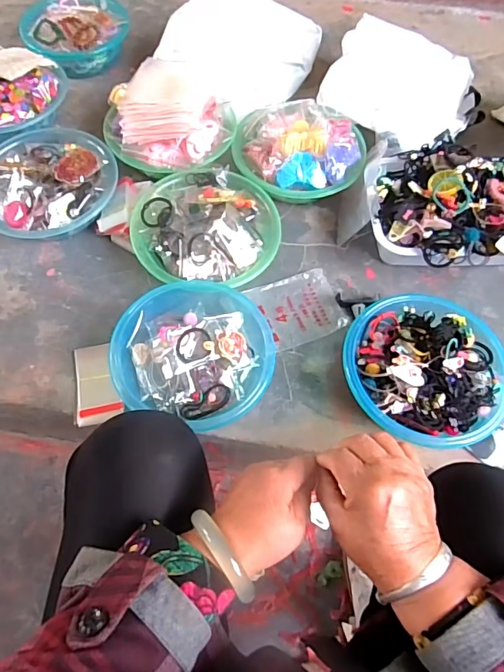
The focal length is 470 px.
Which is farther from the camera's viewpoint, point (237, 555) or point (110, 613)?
point (237, 555)

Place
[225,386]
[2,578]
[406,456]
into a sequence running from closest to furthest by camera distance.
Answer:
1. [406,456]
2. [225,386]
3. [2,578]

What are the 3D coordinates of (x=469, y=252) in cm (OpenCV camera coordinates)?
(33.8, -13.1, 74.3)

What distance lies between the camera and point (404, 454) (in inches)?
15.22

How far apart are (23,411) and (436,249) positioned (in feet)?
2.198

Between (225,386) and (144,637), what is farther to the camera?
(225,386)

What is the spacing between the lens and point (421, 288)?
2.656 ft

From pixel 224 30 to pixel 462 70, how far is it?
499 mm

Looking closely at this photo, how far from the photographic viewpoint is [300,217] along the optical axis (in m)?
0.862

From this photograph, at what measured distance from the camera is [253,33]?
39.75 inches

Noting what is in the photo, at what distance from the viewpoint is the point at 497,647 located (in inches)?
12.35

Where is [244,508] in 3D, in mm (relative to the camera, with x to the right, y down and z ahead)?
(-6, 133, 369)

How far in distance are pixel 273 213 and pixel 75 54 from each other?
58.9 centimetres

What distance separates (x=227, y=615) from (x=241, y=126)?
0.840 m

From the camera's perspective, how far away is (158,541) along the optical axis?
357 millimetres

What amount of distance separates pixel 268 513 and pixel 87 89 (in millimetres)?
995

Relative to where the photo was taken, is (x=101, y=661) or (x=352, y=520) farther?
(x=352, y=520)

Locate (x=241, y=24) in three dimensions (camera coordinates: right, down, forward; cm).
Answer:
(-2.3, -67.6, 100.7)

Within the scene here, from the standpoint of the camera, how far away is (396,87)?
3.133 feet

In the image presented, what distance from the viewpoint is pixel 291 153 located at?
79.8 cm

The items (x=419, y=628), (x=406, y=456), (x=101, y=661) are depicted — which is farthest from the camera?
(x=406, y=456)

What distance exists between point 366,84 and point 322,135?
9.40 inches

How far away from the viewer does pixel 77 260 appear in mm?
799
